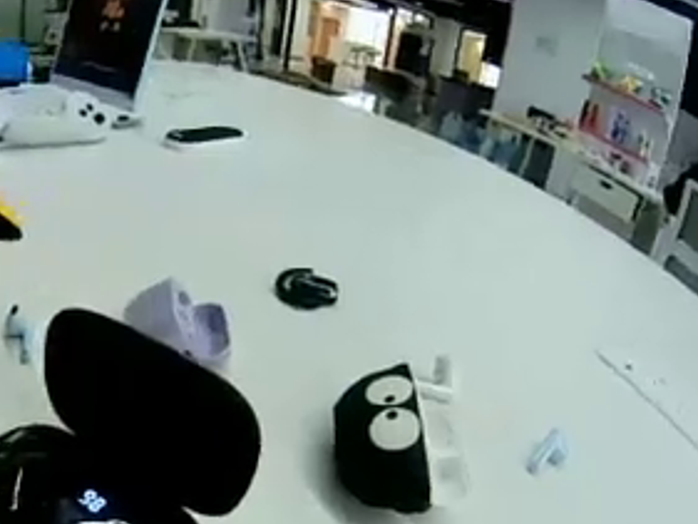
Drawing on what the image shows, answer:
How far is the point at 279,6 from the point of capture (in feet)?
19.52

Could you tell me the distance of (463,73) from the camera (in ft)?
19.90

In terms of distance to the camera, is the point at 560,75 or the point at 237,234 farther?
the point at 560,75

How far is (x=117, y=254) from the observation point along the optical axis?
13.12 inches

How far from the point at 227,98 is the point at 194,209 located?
0.66m

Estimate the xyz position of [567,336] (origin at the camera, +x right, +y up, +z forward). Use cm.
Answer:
(19.5, -5.3, 43.0)

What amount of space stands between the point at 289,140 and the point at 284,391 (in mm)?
566

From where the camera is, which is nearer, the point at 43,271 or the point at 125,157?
the point at 43,271

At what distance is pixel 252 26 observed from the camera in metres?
5.93

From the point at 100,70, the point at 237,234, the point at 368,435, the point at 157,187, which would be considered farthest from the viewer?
the point at 100,70

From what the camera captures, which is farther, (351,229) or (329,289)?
(351,229)

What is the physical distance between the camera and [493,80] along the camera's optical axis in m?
5.78

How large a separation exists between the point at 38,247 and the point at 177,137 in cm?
30.9

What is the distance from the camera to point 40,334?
23.7 centimetres

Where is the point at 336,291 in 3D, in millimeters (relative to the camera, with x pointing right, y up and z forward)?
(-8, -19, 346)

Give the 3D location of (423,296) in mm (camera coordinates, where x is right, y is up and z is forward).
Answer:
(58, -25, 403)

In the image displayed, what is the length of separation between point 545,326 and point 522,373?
0.10m

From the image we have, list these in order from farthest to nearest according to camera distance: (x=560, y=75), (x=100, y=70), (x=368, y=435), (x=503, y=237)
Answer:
(x=560, y=75) → (x=100, y=70) → (x=503, y=237) → (x=368, y=435)

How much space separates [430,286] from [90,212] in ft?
0.92

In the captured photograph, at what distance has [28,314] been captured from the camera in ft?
0.81

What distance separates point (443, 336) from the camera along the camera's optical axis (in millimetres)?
358

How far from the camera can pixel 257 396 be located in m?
0.24

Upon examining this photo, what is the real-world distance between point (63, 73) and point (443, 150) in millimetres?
734
